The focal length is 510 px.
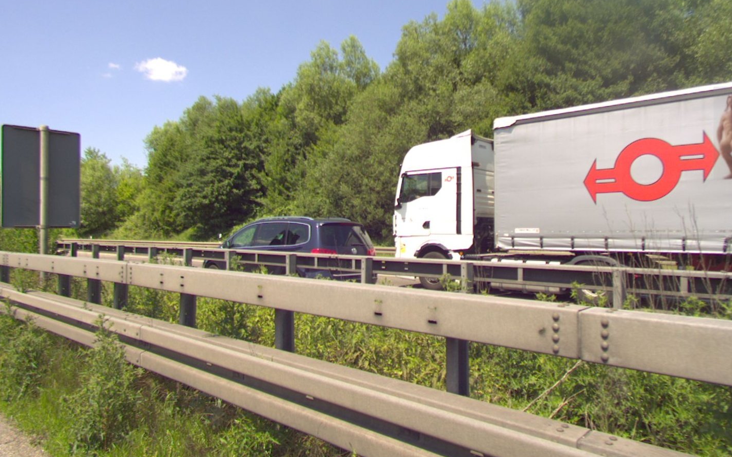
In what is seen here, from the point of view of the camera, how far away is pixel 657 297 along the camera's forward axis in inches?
138

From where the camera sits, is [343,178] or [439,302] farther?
[343,178]

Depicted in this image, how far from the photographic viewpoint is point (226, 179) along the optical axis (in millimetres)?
43134

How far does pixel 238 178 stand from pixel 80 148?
31890mm

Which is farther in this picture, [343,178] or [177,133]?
[177,133]

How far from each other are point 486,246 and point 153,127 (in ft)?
217

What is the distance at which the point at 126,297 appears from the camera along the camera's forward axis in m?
7.47

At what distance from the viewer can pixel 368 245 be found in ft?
28.2

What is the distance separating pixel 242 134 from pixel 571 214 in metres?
36.0

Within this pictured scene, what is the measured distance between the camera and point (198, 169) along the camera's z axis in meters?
42.7

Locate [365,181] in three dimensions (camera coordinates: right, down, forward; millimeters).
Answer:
(-1, -2608, 28948)

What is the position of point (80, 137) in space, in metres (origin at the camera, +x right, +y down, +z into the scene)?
(-6.20, -1.93, 11.32)

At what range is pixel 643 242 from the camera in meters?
3.60

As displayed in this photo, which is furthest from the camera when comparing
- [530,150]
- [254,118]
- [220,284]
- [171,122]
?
[171,122]

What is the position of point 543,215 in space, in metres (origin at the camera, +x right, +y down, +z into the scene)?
(4.21, -0.31, 12.08)

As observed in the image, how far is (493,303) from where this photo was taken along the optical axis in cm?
1048

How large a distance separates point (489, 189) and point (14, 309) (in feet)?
29.7

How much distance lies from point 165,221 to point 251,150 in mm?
13346

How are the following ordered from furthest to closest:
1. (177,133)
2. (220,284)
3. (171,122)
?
(171,122) → (177,133) → (220,284)

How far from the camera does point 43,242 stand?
13.2 meters

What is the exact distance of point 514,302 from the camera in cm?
1076

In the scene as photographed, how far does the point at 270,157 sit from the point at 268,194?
2.90 meters

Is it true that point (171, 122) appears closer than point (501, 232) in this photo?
No
